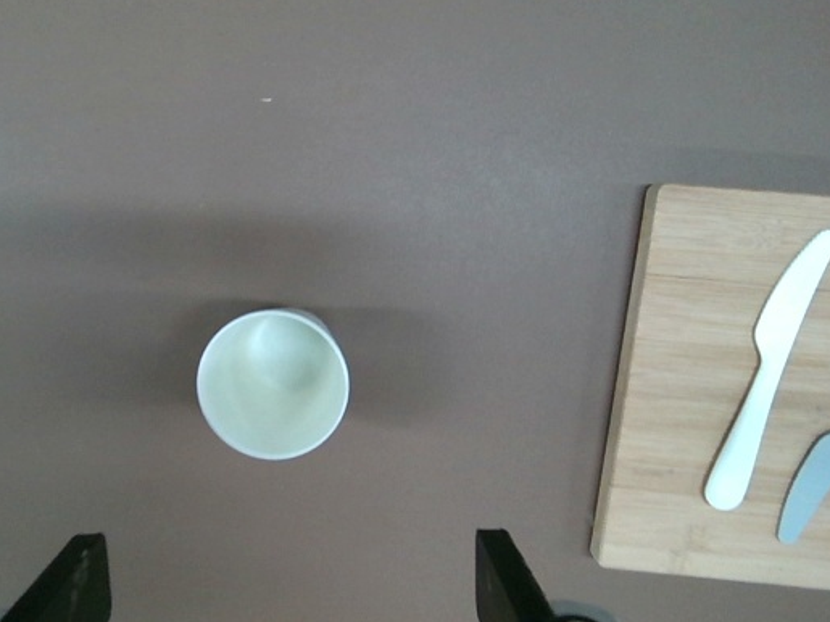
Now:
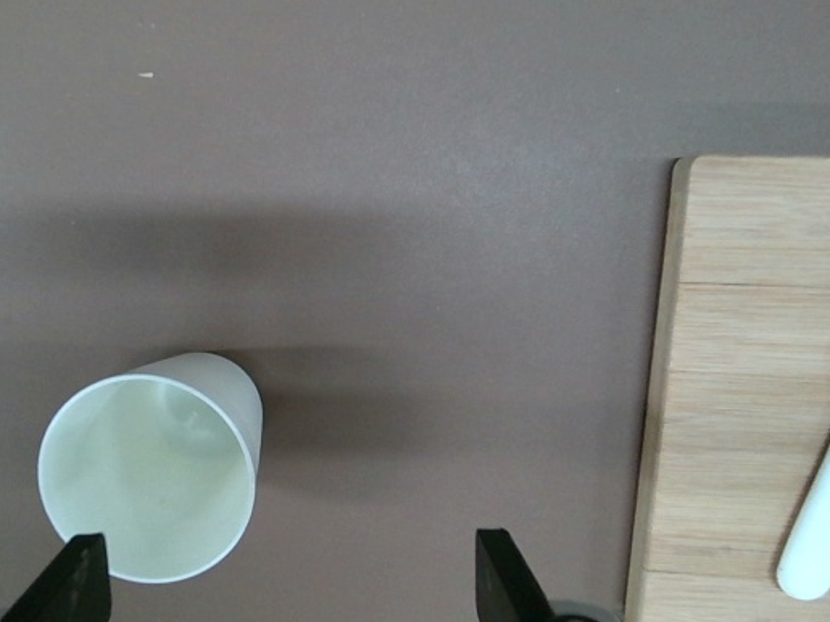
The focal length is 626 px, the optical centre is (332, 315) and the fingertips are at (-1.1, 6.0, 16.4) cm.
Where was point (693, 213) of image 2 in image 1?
[658, 225]
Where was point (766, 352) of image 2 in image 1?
[704, 327]
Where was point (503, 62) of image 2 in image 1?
[529, 106]
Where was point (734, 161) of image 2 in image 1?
[688, 189]
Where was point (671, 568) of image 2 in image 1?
[629, 484]
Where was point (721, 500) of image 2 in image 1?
[668, 435]
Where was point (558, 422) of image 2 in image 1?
[552, 374]
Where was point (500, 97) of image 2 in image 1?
[525, 132]
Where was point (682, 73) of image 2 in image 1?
[657, 123]
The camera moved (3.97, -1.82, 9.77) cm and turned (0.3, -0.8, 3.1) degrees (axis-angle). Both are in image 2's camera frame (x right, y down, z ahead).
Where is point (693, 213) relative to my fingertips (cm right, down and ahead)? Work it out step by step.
Same point in image 1: (658, 225)
Lens distortion: small
Corrected for the turn = (658, 225) rotated by (-0.3, 0.8, -3.1) degrees = (664, 210)
Parallax in x = 664 − 693 = -29 px
Pixels from centre = 664 − 332 = 332 px
Depth = (focal length × move right − pixels from centre × move ahead) ÷ parallax = (626 × 3.97 − 332 × 9.77) ÷ (-29) = (2485.22 − 3243.64) ÷ (-29) = -758.42 ÷ (-29) = 26.2 cm
Right of the camera ≈ 15.3 cm
Down from the camera ≈ -4.3 cm
From the fingertips = (right, down, depth) − fingertips = (15.3, -4.3, 26.2) − (-1.1, 6.0, 16.4) = (16.4, -10.3, 9.8) cm
Between the fingers? no
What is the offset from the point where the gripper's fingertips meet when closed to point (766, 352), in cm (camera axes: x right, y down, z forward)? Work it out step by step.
Same point in image 1: (704, 327)
Lens distortion: small
Corrected for the turn = (704, 327) rotated by (-0.3, 0.8, -3.1) degrees = (716, 310)
Parallax in x = 716 − 766 = -50 px
Pixels from centre = 716 − 332 = 384 px
Depth = (focal length × move right − pixels from centre × move ahead) ÷ parallax = (626 × 3.97 − 384 × 9.77) ÷ (-50) = (2485.22 − 3751.68) ÷ (-50) = -1266.46 ÷ (-50) = 25.3 cm
Right of the camera ≈ 17.8 cm
Down from the camera ≈ 1.5 cm
From the fingertips = (right, down, depth) − fingertips = (17.8, 1.5, 25.3) − (-1.1, 6.0, 16.4) = (18.9, -4.5, 8.9) cm
Between the fingers? no
